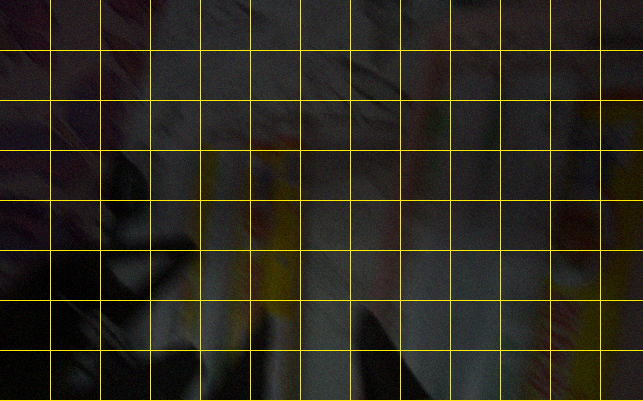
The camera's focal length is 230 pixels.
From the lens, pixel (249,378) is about 2.6 in away.
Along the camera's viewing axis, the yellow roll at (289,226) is 9.9 in out.
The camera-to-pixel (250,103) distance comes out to 13.8 in.
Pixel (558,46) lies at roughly 6.1 in from the camera.
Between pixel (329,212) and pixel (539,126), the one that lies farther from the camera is pixel (329,212).
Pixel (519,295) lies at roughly 6.0 in from the camera.
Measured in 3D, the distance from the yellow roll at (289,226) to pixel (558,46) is 10.0 in.
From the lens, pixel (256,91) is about 13.8 in away.
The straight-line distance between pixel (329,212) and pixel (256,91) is 8.5 in.
